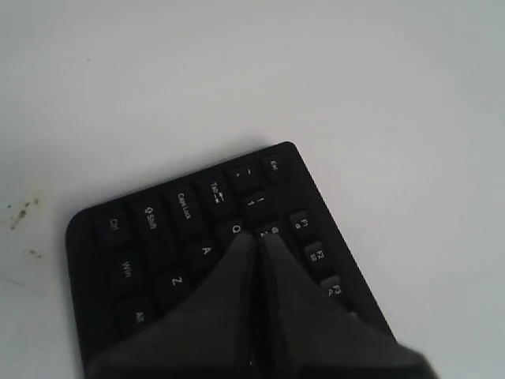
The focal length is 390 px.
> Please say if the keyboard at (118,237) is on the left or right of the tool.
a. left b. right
a
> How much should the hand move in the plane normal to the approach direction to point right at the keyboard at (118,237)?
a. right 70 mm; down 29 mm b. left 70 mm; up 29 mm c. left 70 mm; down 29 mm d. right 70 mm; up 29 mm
c
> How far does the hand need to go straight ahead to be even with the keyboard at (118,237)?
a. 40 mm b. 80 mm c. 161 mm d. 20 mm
b
